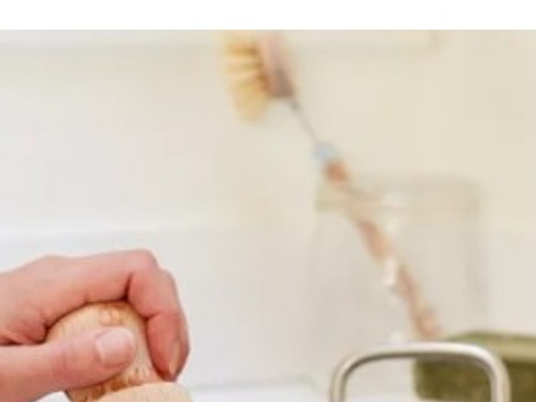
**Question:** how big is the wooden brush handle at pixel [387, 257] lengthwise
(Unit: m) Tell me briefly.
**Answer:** I'd say 0.14 m.

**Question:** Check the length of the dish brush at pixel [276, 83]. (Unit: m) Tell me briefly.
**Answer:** Roughly 0.24 m at its longest.

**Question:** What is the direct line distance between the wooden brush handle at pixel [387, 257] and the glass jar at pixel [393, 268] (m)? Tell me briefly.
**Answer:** It comes to 0.01 m.

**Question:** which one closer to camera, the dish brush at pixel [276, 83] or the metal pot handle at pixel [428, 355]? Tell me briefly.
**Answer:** The metal pot handle is closer to the camera.

